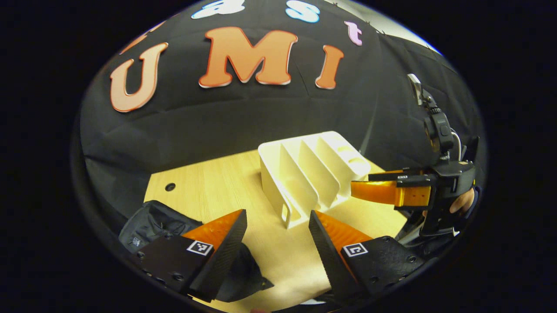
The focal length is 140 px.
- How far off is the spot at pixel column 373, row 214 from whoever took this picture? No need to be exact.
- Depth: 39 cm.
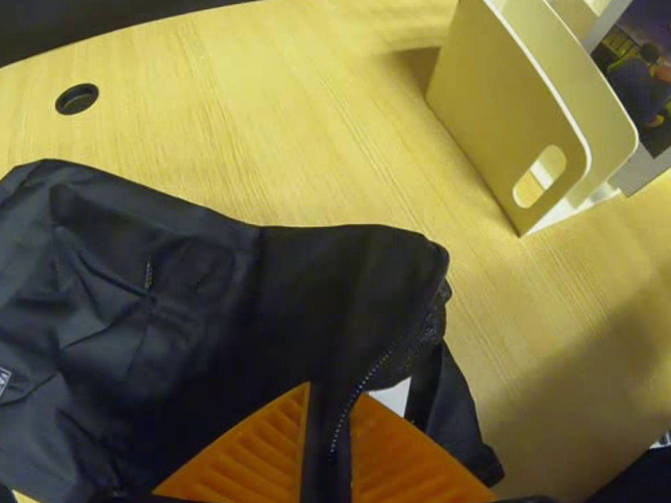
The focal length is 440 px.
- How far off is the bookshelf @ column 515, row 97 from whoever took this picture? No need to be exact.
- Depth: 34 cm.
